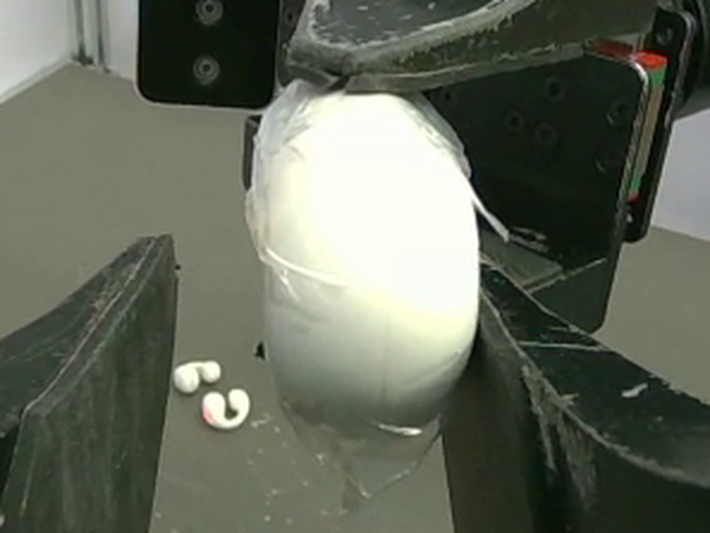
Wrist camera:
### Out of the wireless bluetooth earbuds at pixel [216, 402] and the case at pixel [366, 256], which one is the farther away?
wireless bluetooth earbuds

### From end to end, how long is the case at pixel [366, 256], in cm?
4.6

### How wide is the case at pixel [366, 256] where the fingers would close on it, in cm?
2.6

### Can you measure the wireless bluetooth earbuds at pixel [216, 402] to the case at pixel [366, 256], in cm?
46.8

